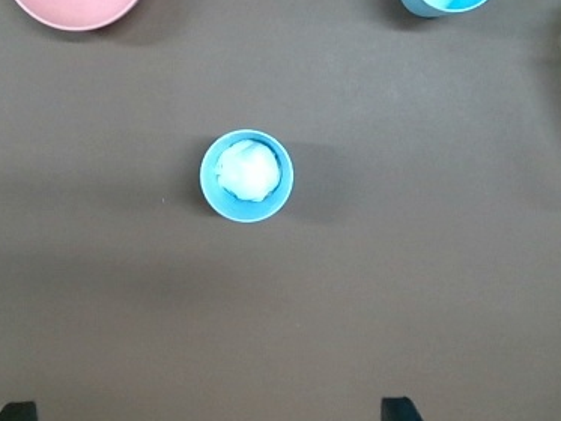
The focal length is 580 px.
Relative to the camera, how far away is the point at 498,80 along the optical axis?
0.55 metres

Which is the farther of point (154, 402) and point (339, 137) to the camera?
point (154, 402)

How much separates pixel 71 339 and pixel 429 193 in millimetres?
381

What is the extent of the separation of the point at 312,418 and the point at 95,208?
0.991 ft

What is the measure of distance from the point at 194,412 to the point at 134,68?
34.7cm

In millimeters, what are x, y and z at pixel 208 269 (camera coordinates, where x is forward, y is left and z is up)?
(570, 71, -58)

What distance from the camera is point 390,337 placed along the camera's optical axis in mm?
583

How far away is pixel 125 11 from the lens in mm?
483

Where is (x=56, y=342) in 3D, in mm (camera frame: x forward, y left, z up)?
(578, 226, -133)

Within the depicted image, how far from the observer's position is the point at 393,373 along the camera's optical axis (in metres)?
0.59

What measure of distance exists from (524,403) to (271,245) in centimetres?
30.0

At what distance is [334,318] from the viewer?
0.58 m

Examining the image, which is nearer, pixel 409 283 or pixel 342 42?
pixel 342 42

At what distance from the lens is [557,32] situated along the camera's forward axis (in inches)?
21.36

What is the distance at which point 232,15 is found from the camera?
0.53 meters

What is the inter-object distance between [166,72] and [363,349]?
33.0 centimetres

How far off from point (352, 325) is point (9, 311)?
34.3cm

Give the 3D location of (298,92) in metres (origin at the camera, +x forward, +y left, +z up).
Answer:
(0.546, -0.017, 0.111)

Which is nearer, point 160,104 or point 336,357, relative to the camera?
point 160,104

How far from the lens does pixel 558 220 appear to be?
0.57 meters

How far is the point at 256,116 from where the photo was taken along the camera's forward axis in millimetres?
549
